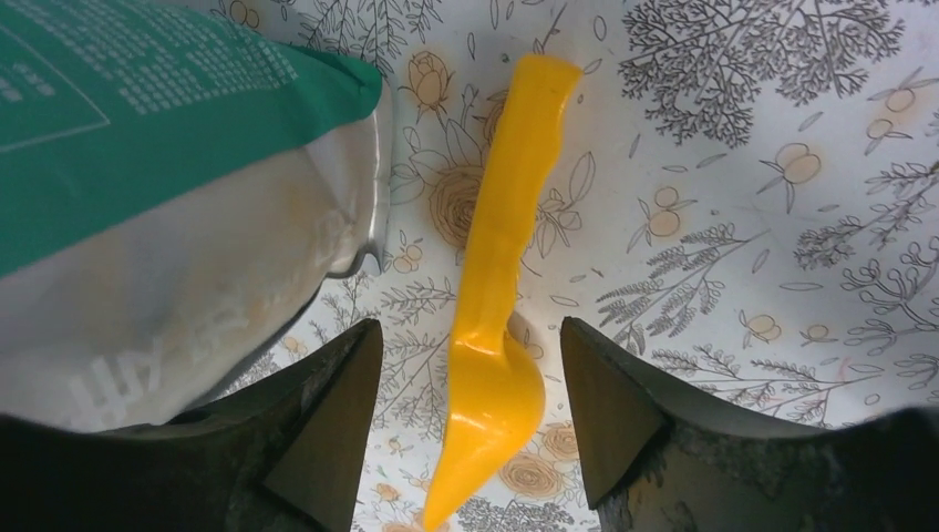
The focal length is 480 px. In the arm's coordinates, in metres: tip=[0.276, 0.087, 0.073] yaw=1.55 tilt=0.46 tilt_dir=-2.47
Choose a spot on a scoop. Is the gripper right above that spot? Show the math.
Scoop: pixel (497, 382)
Spot straight below the gripper: (503, 270)
Error right in the picture ≈ 0.001 m
Error up in the picture ≈ -0.047 m
Picture right, in the arm's axes = (cos(yaw), sin(yaw)) = (cos(1.55), sin(1.55)) = (0.021, 1.000)
Picture up, in the arm's axes = (-sin(yaw), cos(yaw)) = (-1.000, 0.021)
Move = error right · picture right + error up · picture up = 0.001 · (0.021, 1.000) + (-0.047) · (-1.000, 0.021) = (0.047, 0.000) m
New position = tip + move = (0.276, 0.087) + (0.047, 0.000) = (0.323, 0.087) m
Distance to move = √(0.047² + 0.000²) = 0.047 m
Lined up (within 0.02 m)? 0.047 ≥ 0.02, so no
